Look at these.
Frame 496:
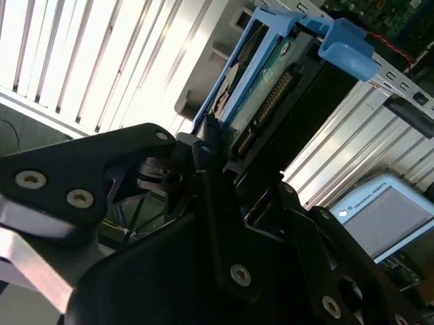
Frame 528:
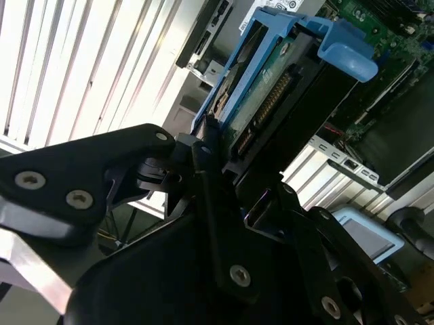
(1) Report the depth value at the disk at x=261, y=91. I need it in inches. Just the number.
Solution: 5.2
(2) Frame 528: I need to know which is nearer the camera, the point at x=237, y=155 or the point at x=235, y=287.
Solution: point at x=235, y=287
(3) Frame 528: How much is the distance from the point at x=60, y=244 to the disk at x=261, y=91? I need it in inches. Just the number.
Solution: 4.1
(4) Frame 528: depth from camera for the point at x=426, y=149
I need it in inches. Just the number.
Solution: 14.0
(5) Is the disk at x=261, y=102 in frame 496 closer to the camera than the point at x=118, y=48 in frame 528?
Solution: Yes.
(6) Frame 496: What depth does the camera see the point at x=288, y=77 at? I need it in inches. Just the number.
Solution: 4.4
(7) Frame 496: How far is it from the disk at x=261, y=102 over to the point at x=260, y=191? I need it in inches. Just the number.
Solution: 1.7
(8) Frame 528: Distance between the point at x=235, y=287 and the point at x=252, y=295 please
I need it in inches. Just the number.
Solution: 0.2
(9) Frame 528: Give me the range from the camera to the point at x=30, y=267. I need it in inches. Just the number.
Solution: 2.5
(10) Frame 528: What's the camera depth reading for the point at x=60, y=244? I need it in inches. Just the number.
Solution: 2.5
